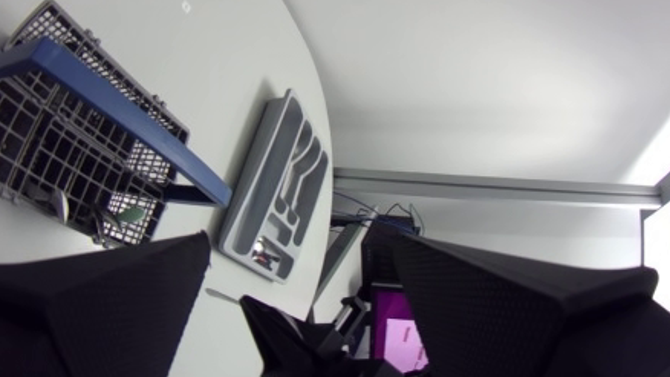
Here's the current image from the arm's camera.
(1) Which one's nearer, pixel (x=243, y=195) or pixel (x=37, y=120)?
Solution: pixel (x=37, y=120)
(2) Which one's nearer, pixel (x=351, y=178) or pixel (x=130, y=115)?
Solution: pixel (x=130, y=115)
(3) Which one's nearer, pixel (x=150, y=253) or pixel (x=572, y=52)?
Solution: pixel (x=150, y=253)
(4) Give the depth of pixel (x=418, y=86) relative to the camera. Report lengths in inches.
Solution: 38.8
